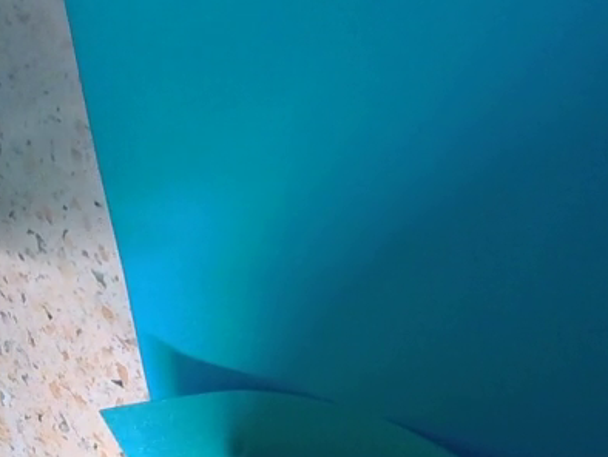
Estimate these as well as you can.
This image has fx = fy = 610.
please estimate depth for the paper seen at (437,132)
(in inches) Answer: Its depth is about 2.3 in.
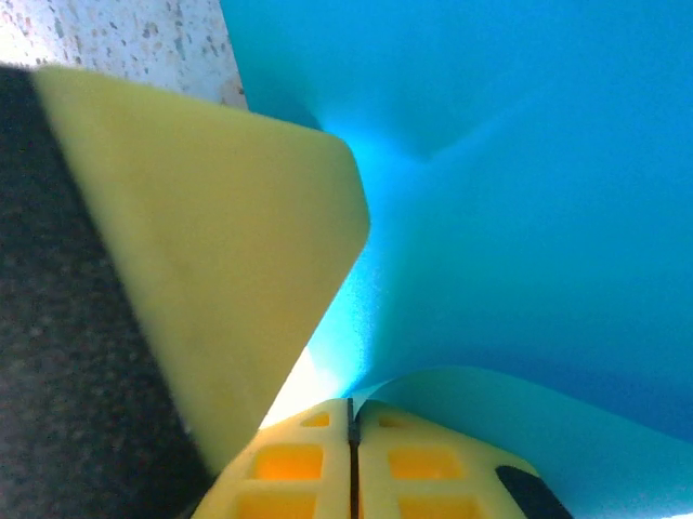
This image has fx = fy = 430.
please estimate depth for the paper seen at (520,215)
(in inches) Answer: Its depth is about 2.4 in.
